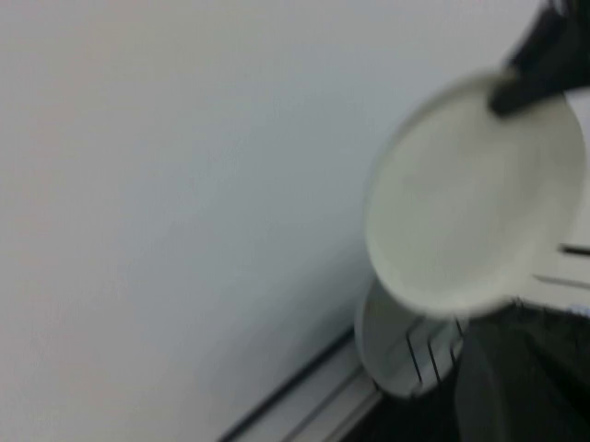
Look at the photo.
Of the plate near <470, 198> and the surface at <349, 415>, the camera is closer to the plate near <470, 198>.
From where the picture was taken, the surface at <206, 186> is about 21.4 inches away.
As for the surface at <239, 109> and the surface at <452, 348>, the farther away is the surface at <452, 348>.
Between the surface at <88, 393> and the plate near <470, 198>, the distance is 14.3 inches.
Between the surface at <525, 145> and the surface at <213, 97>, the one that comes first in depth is the surface at <525, 145>.
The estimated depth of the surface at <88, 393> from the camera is 19.3 inches.
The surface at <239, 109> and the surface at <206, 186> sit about 3.4 inches from each other.
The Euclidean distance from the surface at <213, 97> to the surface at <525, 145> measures 11.3 inches.
